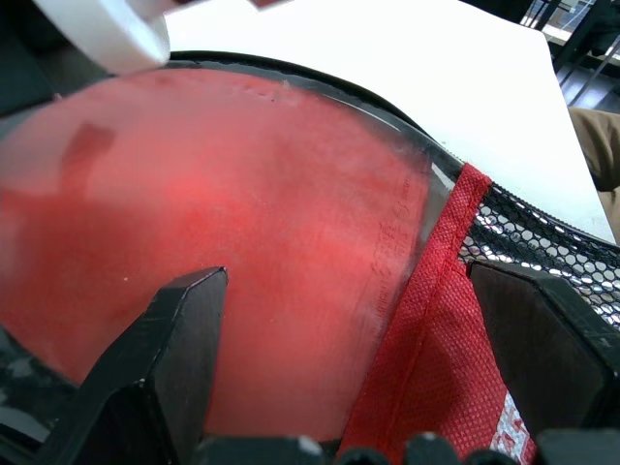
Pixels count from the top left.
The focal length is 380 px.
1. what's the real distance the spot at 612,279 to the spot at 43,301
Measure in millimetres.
approximately 179 mm
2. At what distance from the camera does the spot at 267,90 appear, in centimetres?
approximately 16.8 cm
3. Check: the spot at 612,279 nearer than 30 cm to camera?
yep
